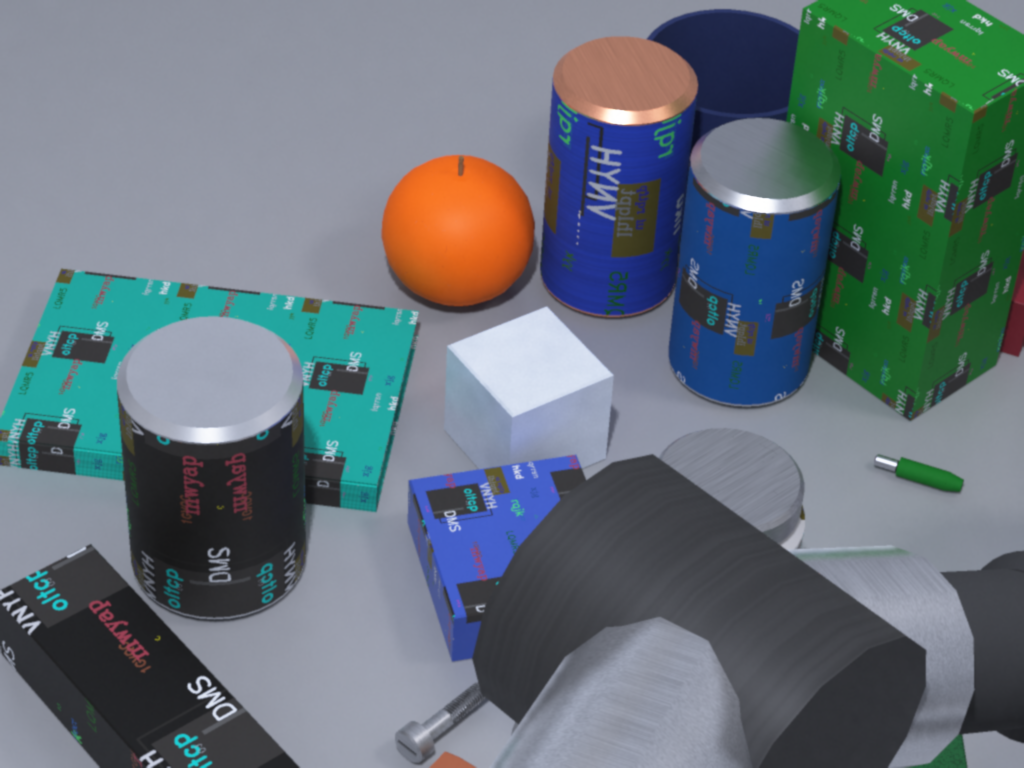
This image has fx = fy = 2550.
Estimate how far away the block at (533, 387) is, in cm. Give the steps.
True size ~ 7.5 cm
Edge pixels: (446, 388), (612, 387)
Size in the image = sqrt((612 - 446)**2 + (388 - 387)**2) = 166 px
Distance = focal length * true size / size in the image = 2550 * 7.5 / 166 = 115.2 cm
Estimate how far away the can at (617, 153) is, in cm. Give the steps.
True size ~ 13.3 cm
Edge pixels: (599, 316), (630, 37)
Size in the image = sqrt((630 - 599)**2 + (316 - 37)**2) = 281 px
Distance = focal length * true size / size in the image = 2550 * 13.3 / 281 = 120.7 cm
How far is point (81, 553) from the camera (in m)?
1.04
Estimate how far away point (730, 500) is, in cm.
96.8
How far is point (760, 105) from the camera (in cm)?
129.7
